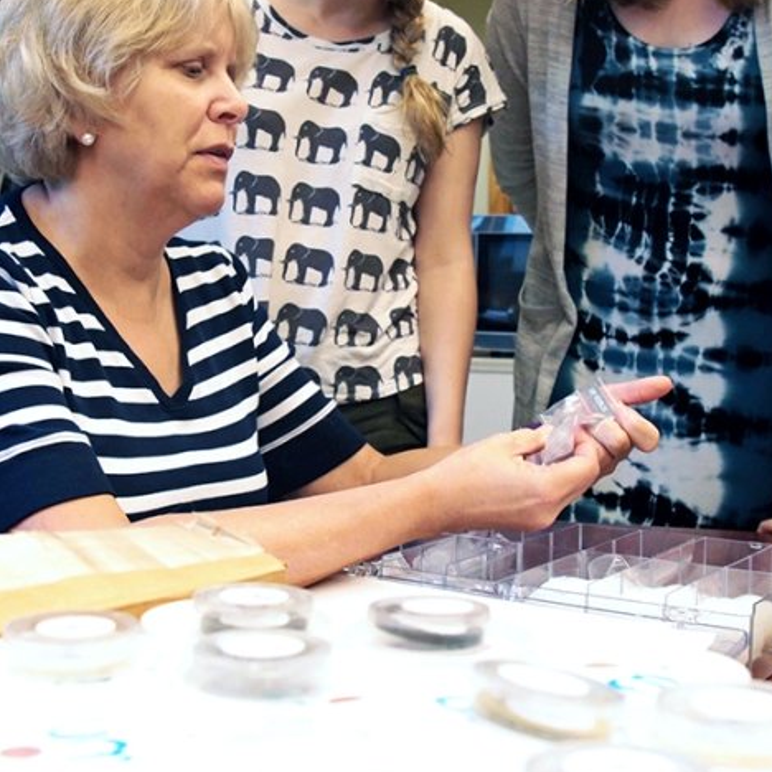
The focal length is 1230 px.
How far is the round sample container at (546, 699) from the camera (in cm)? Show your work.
Opposite edges: (477, 683), (613, 718)
Physical span ≈ 4.9 cm
Span in the image = sqrt((613 - 477)^2 + (718 - 683)^2) = 140 px
Depth = focal length * physical span / span in the image = 1230 * 4.9 / 140 = 43.0 cm
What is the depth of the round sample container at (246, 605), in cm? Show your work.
Opposite edges: (196, 609), (311, 604)
Physical span ≈ 4.9 cm
Span in the image = sqrt((311 - 196)^2 + (609 - 604)^2) = 115 px
Depth = focal length * physical span / span in the image = 1230 * 4.9 / 115 = 52.4 cm
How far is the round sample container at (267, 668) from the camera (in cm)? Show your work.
Opposite edges: (191, 664), (327, 664)
Physical span ≈ 5.1 cm
Span in the image = 327 - 191 = 136 px
Depth = focal length * physical span / span in the image = 1230 * 5.1 / 136 = 46.1 cm
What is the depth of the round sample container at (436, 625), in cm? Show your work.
Opposite edges: (370, 615), (487, 622)
Physical span ≈ 5.1 cm
Span in the image = sqrt((487 - 370)^2 + (622 - 615)^2) = 117 px
Depth = focal length * physical span / span in the image = 1230 * 5.1 / 117 = 53.6 cm
